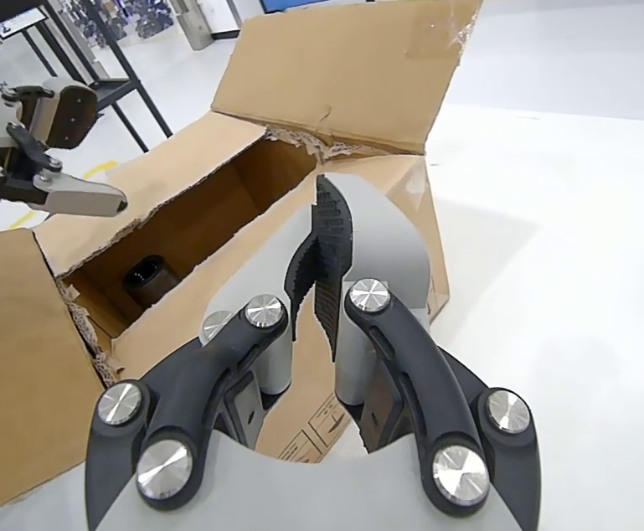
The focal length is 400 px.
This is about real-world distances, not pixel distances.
direct distance point (507, 288)–point (193, 414) = 34.6 cm
point (568, 185) depth from viewpoint = 41.6 cm
front-most of point (507, 288), point (210, 353) = point (210, 353)
3D dist point (210, 353) to point (8, 65) = 455.9 cm
